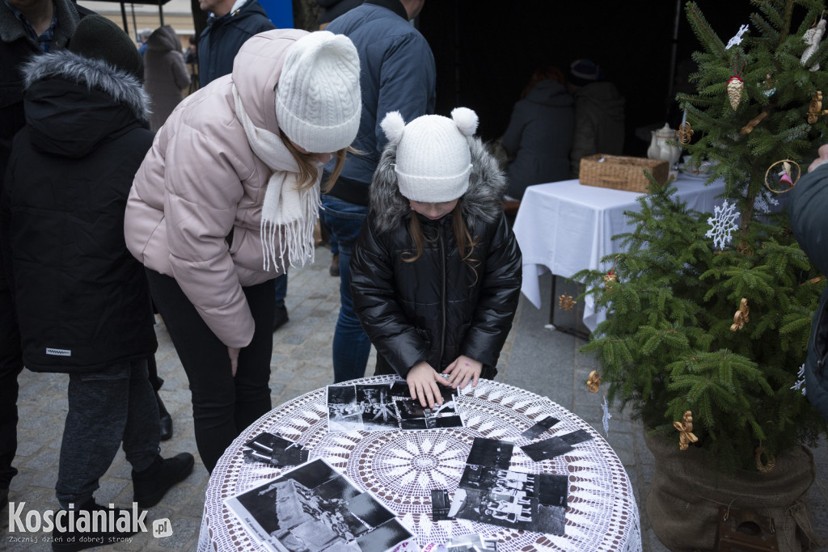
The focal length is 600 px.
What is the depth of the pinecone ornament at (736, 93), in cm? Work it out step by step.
Edges: (737, 76), (732, 109)
True span ≈ 10.2 cm
Apparent span = √((737 − 732)² + (109 − 76)²) = 33 px
Depth = focal length × true span ÷ apparent span = 600 × 10.2 ÷ 33 = 185.5 cm
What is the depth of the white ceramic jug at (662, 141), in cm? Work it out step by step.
Edges: (669, 126), (670, 167)
True span ≈ 28.6 cm
Apparent span = √((670 − 669)² + (167 − 126)²) = 41 px
Depth = focal length × true span ÷ apparent span = 600 × 28.6 ÷ 41 = 418.5 cm
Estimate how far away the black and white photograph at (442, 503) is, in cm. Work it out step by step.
Edges: (439, 489), (441, 520)
True span ≈ 7.0 cm
Apparent span = √((441 − 439)² + (520 − 489)²) = 31 px
Depth = focal length × true span ÷ apparent span = 600 × 7.0 ÷ 31 = 135.5 cm
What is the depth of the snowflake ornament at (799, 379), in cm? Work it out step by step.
Edges: (803, 363), (803, 395)
True span ≈ 9.9 cm
Apparent span = 395 − 363 = 32 px
Depth = focal length × true span ÷ apparent span = 600 × 9.9 ÷ 32 = 185.6 cm
